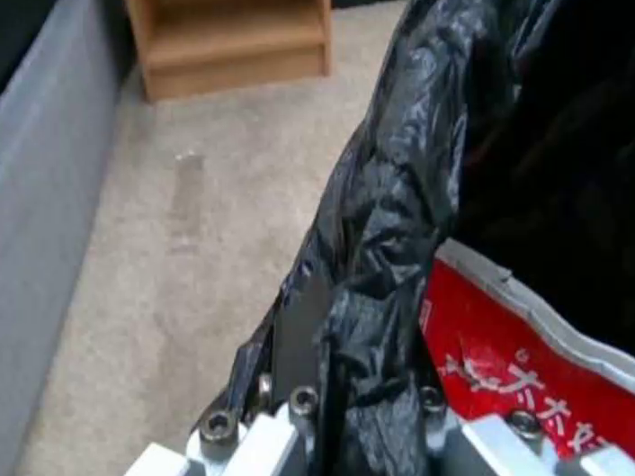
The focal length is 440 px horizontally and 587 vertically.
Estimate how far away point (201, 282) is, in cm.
60.1
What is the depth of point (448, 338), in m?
0.25
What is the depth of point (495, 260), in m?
0.25
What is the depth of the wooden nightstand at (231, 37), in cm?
88.7
